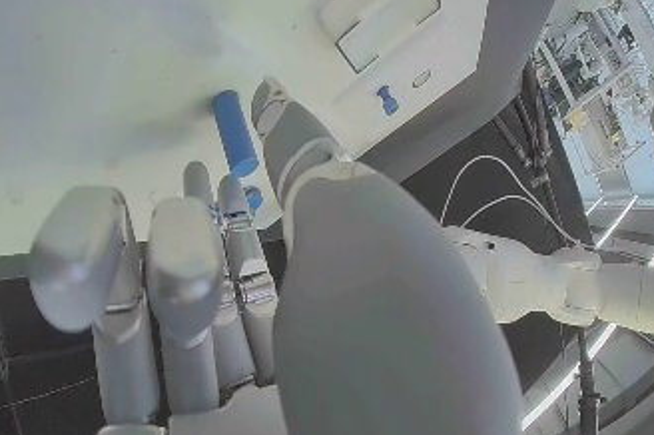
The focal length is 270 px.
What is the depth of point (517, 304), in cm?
31.7
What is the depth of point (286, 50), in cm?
14.9
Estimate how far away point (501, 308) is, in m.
0.315
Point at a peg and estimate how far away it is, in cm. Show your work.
Location: (236, 134)
Edge pixels: (221, 92), (246, 174)
Size in pixels = √((246 - 221)² + (174 - 92)²) = 86 px
Actual size ≈ 4.2 cm
Distance from the camera = focal length × actual size / size in pixels = 270 × 4.2 / 86 = 13.2 cm
